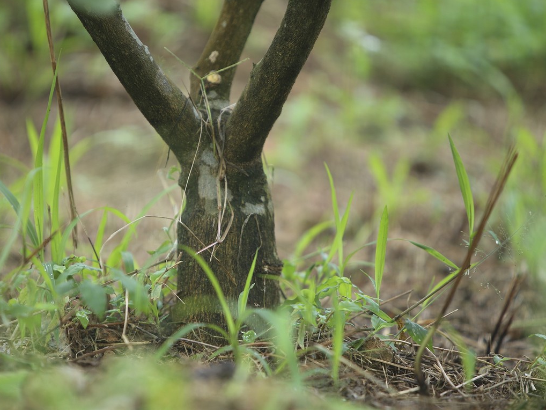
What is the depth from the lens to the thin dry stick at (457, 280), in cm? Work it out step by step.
Opposite edges: (512, 147), (420, 392)
Real size across the view ≈ 27.0 cm
Size in the image = √((512 - 420)² + (392 - 147)²) = 262 px
Focal length ≈ 3380 px
Distance = focal length × real size / size in the image = 3380 × 27.0 / 262 = 348.3 cm
